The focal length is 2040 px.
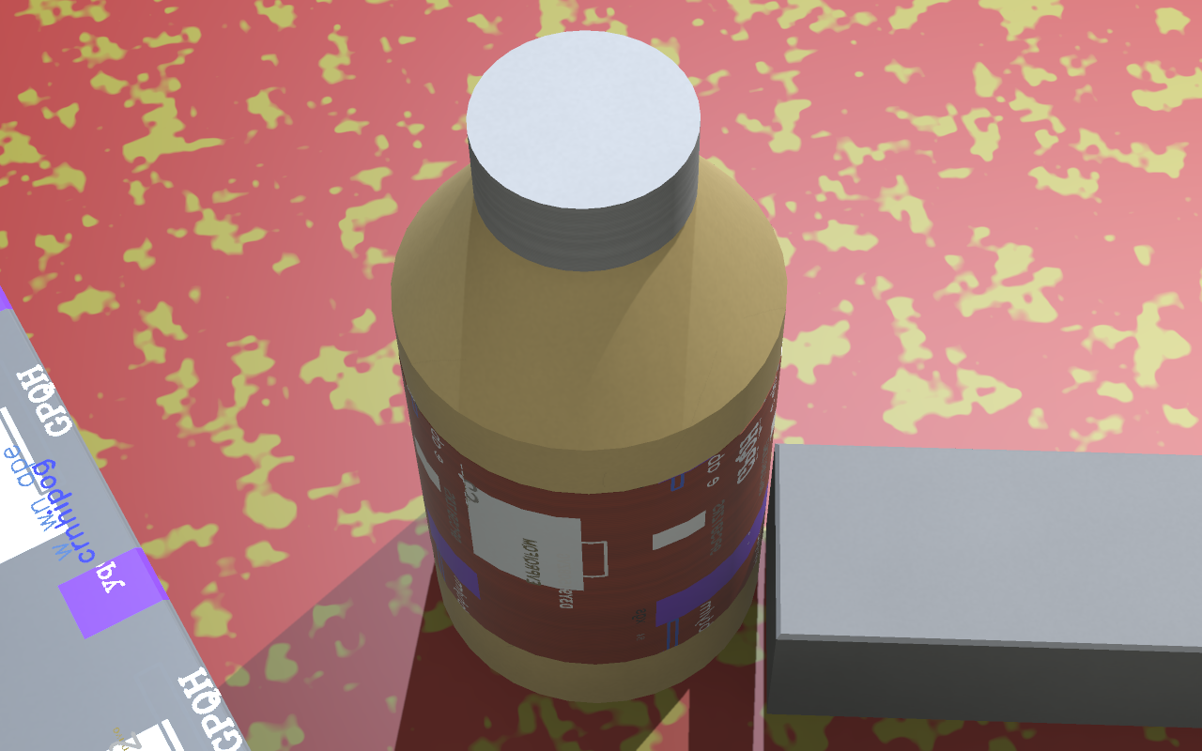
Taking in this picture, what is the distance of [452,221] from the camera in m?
0.28

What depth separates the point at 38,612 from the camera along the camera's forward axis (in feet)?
0.88

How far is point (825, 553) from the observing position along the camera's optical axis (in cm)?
32.4

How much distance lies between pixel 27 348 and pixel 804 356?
0.488ft

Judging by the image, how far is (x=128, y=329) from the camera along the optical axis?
0.39 meters

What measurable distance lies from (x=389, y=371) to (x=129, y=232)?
0.205 ft

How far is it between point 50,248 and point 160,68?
49 millimetres

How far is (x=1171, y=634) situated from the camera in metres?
0.32

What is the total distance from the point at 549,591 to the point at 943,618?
6.2 cm

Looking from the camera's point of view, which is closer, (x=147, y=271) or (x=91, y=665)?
(x=91, y=665)

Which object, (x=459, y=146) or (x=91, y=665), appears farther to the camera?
(x=459, y=146)

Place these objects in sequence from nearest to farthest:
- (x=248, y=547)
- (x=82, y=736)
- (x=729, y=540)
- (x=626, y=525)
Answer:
(x=82, y=736)
(x=626, y=525)
(x=729, y=540)
(x=248, y=547)

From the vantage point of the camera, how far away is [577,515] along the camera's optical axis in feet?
0.95

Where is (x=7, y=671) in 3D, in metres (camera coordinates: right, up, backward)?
(-0.077, -0.038, -0.264)

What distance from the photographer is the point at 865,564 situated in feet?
1.06

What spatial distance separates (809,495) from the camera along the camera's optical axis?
330mm

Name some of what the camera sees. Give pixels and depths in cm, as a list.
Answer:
- bottle [592,374]: 27.1 cm

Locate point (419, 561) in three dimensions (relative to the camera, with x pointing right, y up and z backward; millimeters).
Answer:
(-32, -33, -357)
